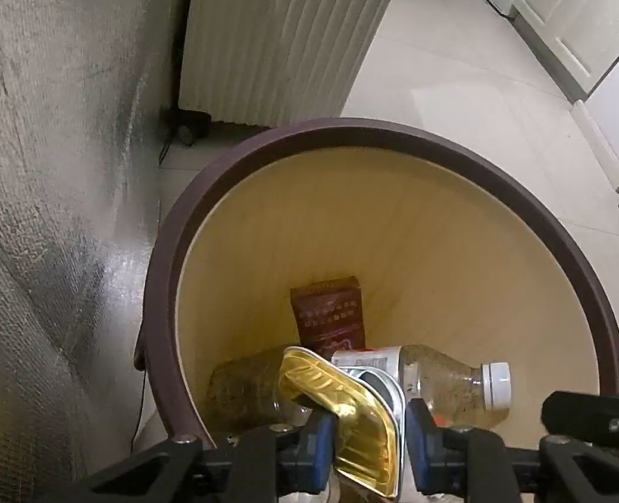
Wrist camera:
depth reading for the spot at (394, 294): 353 millimetres
the spot at (604, 471) depth value: 65 millimetres
depth to the spot at (84, 70): 238 millimetres
farther from camera (the spot at (69, 30) vs the spot at (522, 93)): the spot at (522, 93)
the spot at (491, 133) camera depth: 1255 millimetres
3D dist the spot at (604, 471) to the spot at (522, 93): 1763 millimetres
depth of the spot at (485, 328): 296 millimetres
